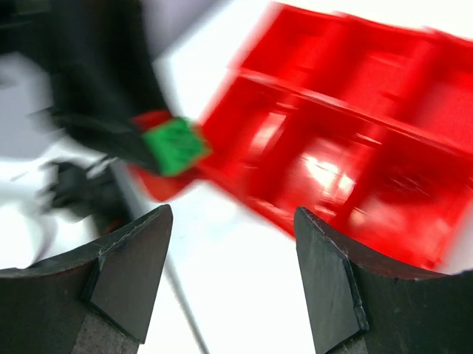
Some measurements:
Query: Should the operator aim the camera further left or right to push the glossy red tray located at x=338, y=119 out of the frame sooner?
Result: left
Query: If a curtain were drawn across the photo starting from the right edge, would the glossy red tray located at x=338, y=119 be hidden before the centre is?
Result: yes
